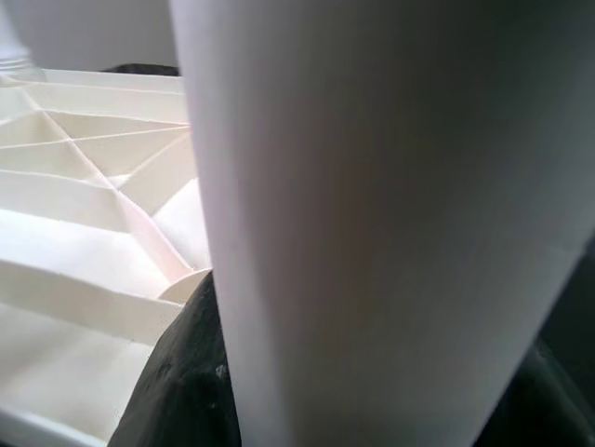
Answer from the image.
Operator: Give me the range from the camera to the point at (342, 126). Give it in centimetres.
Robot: Roughly 4.5 centimetres.
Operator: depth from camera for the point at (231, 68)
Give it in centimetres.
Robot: Roughly 4.7 centimetres.
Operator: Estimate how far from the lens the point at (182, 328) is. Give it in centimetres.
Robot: Roughly 6.4 centimetres.
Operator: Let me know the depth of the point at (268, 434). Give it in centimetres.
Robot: Roughly 6.3 centimetres.
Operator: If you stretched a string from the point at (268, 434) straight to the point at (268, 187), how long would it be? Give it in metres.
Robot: Roughly 0.043 metres.
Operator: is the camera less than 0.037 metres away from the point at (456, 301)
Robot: No.
